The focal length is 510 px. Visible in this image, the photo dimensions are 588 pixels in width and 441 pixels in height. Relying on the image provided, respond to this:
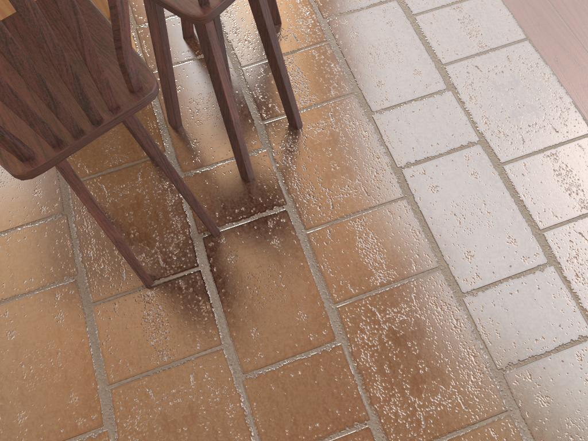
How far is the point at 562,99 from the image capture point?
6.92ft

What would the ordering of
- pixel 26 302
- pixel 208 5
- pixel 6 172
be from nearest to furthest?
pixel 208 5 < pixel 26 302 < pixel 6 172

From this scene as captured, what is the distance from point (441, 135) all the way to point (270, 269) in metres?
0.88

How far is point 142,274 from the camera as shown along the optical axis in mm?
1768

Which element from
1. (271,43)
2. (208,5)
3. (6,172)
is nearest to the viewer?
(208,5)

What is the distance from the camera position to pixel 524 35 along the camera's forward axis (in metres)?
2.24

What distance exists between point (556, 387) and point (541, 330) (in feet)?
0.61

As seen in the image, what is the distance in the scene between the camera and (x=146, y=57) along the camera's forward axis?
2.26 metres

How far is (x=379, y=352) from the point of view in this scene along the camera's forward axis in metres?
1.74

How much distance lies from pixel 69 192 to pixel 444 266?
147 centimetres

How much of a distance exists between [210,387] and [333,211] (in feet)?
2.53

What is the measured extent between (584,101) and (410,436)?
152 centimetres

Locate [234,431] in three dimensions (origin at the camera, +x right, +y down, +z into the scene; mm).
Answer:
(-193, 686, 1655)

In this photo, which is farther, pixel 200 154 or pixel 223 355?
pixel 200 154

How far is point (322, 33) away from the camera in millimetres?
2285

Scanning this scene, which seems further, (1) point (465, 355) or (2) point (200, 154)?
(2) point (200, 154)

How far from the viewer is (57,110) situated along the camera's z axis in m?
1.00

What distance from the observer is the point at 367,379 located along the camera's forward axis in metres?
1.70

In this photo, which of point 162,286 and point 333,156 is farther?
point 333,156

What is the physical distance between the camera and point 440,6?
2.32 m

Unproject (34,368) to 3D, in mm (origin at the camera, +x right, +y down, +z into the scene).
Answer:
(-892, 511, 1752)

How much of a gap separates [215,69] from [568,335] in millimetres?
1458

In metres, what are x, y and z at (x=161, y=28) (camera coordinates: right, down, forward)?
(-0.41, -0.59, 1.57)
